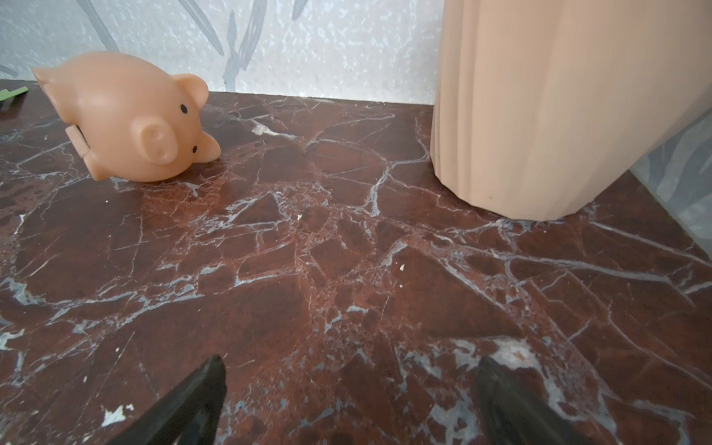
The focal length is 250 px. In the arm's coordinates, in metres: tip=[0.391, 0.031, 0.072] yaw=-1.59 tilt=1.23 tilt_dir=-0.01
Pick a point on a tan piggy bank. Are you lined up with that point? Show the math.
Tan piggy bank: at (132, 108)
Spot straight below the gripper: (351, 405)
Gap right in the image ≈ -0.179 m
Gap up in the image ≈ 0.173 m
Image right, in the arm's axes = (cos(yaw), sin(yaw)) = (cos(-1.59), sin(-1.59)) = (-0.019, -1.000)
Image up, in the arm's axes = (-sin(yaw), cos(yaw)) = (1.000, -0.019)
Move = gap right · image right + gap up · image up = -0.179 · (-0.019, -1.000) + 0.173 · (1.000, -0.019) = (0.176, 0.176) m
New position = tip + move = (0.391, 0.031) + (0.176, 0.176) = (0.567, 0.207) m
Distance to move = √(0.176² + 0.176²) = 0.249 m
Lined up (within 0.02 m)? 0.249 ≥ 0.02, so no
